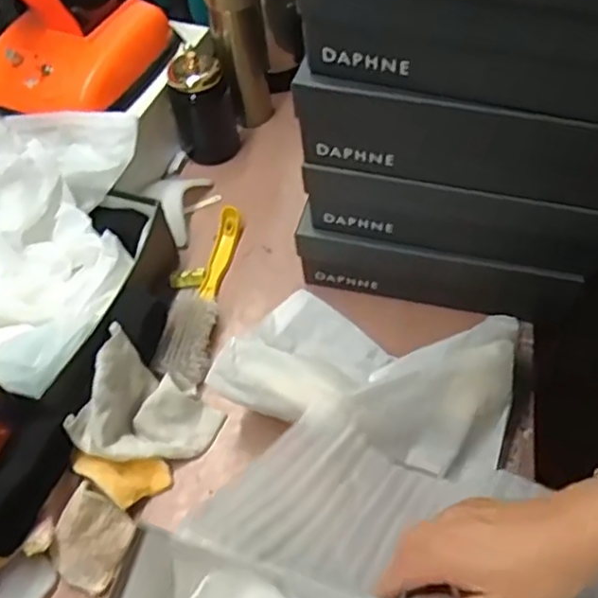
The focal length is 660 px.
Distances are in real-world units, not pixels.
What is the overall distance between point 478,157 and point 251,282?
317 millimetres

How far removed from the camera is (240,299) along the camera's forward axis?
750 mm

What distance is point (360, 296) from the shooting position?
756mm

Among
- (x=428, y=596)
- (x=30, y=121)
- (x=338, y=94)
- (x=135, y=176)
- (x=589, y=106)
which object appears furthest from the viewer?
(x=135, y=176)

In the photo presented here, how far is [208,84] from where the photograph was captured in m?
0.785

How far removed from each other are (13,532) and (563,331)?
2.564 feet

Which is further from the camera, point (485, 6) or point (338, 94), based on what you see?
point (338, 94)

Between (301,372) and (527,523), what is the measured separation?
0.887ft

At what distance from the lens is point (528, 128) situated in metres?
0.505

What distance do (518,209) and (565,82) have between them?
0.483 ft

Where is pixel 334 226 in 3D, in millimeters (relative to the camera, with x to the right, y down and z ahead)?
(37, -76, 682)

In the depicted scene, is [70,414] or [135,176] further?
[135,176]

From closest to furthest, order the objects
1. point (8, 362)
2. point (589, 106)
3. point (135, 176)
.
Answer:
point (589, 106)
point (8, 362)
point (135, 176)

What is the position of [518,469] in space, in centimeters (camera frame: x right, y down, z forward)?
(21.0, 16.2, 63.1)

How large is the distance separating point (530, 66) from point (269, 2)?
0.520m

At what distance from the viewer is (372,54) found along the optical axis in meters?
0.500

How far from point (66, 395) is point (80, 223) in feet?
0.620

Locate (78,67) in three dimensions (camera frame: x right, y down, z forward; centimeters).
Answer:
(-25.6, -26.8, 75.6)

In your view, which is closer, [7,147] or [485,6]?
[485,6]

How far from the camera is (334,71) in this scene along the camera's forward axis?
0.524m

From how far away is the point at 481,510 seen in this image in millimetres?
396

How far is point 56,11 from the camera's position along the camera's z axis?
0.728m

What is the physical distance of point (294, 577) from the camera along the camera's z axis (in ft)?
1.383
